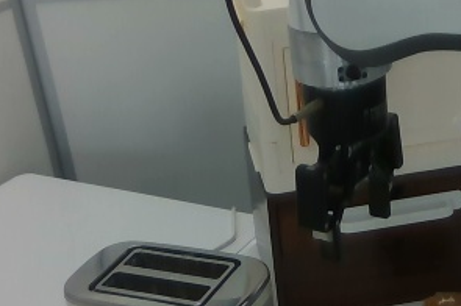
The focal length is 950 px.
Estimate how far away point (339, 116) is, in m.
0.827
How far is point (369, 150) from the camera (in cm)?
88.2
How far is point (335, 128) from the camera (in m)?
0.834
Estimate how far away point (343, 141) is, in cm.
84.0
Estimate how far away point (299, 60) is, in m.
0.812
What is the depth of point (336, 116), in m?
0.827
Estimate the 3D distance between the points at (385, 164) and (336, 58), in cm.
14.9
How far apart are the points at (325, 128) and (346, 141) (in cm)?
2.1
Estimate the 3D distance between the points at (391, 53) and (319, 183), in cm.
18.1
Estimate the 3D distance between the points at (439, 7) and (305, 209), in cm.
26.9
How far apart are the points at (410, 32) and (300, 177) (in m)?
0.218
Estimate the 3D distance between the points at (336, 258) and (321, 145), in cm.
10.9
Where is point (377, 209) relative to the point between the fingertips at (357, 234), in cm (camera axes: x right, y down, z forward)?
2.2, -2.7, 2.6
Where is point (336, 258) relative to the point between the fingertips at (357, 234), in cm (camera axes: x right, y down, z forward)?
-2.2, 2.4, -3.8
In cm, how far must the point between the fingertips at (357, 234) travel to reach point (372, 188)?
5.3
